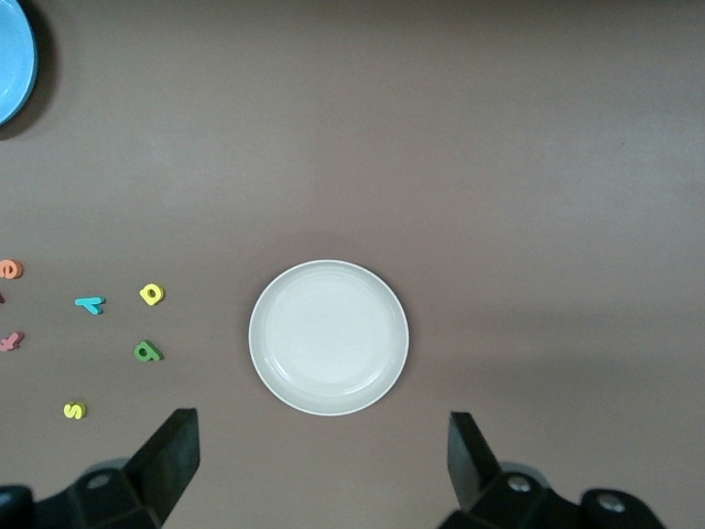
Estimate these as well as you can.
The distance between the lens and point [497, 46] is 50.6 cm.
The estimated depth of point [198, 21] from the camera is 51.6 cm.
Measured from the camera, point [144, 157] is 53.6 cm away.
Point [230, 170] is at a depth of 53.4 cm.
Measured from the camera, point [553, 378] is 54.7 cm away.
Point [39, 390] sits 57.8 cm from the camera.
